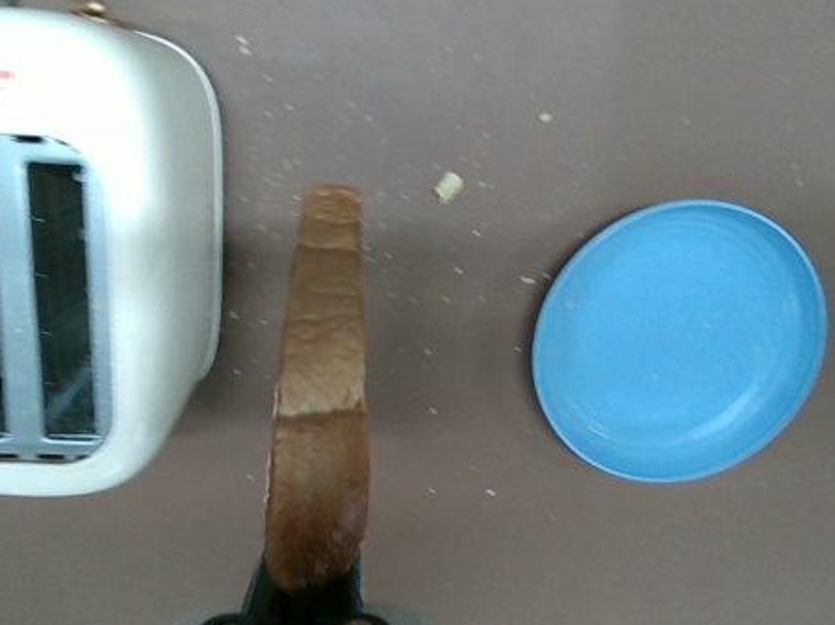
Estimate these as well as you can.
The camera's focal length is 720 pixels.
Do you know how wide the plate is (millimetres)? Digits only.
198
